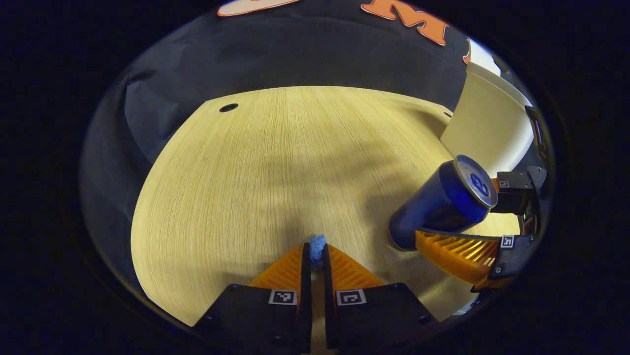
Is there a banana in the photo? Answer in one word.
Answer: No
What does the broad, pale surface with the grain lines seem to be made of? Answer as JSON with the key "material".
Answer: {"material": "wood"}
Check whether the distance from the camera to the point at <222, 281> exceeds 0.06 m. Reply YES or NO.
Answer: YES
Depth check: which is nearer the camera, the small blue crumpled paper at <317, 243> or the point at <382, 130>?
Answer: the small blue crumpled paper at <317, 243>
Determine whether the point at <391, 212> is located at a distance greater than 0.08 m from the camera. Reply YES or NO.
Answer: YES
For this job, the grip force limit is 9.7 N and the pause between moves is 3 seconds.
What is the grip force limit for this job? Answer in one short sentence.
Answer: The grip force limit is 9.7 N.
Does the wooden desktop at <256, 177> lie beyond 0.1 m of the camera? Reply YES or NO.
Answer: YES
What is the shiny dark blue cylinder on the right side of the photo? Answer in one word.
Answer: Can
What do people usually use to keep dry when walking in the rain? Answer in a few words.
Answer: An umbrella or a raincoat
